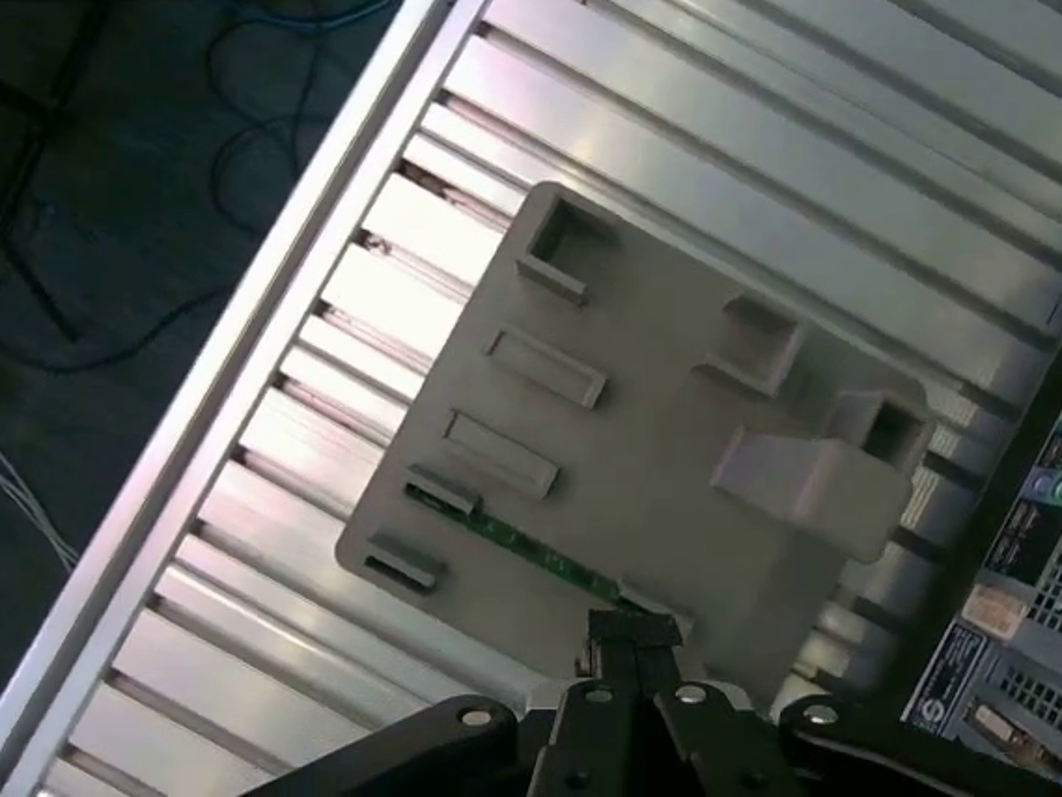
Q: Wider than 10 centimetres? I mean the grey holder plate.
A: Yes
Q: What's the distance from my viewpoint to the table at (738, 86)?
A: 36.6 centimetres
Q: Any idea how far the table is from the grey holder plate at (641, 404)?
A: 16.5 centimetres
